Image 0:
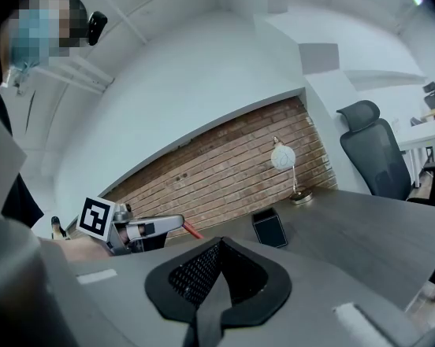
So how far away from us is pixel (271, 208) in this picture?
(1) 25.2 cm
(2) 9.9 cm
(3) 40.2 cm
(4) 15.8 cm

(3)

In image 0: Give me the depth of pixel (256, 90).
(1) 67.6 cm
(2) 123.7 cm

(1)

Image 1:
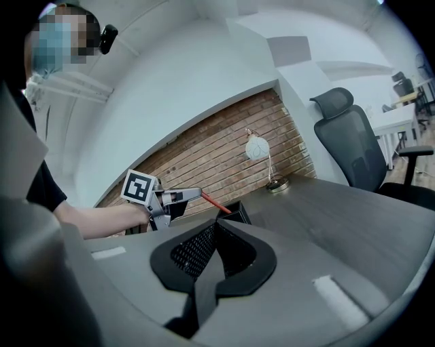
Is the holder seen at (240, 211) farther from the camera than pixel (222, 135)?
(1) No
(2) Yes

(1)

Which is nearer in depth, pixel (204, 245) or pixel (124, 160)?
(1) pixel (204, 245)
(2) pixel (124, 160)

(1)

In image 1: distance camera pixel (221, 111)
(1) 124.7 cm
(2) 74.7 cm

(2)

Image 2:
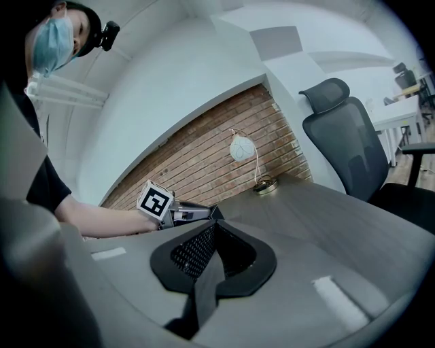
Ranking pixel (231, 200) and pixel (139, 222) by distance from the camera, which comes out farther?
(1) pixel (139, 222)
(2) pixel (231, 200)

(2)

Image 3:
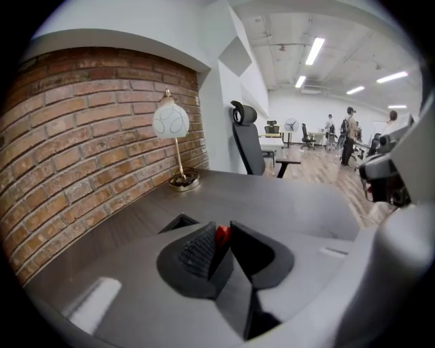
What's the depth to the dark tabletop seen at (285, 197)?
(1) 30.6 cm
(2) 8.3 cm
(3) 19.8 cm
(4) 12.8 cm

(1)

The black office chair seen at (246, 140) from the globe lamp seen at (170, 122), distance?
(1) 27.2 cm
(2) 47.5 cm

(2)

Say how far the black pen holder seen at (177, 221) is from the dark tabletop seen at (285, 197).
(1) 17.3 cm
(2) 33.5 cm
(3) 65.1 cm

(2)

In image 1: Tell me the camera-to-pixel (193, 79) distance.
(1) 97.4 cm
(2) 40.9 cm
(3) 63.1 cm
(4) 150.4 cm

(3)

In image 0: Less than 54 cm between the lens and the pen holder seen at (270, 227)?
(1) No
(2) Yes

(2)

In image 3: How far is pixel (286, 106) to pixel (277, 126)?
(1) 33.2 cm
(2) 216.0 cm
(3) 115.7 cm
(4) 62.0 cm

(2)

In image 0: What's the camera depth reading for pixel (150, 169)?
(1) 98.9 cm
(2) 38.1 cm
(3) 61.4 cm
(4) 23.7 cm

(1)

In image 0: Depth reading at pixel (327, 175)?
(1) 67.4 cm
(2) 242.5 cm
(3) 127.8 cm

(1)

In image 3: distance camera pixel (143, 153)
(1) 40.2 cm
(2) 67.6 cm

(1)

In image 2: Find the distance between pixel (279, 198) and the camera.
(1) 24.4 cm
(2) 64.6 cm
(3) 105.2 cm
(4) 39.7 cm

(4)

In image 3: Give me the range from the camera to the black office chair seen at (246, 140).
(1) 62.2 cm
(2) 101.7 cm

(1)

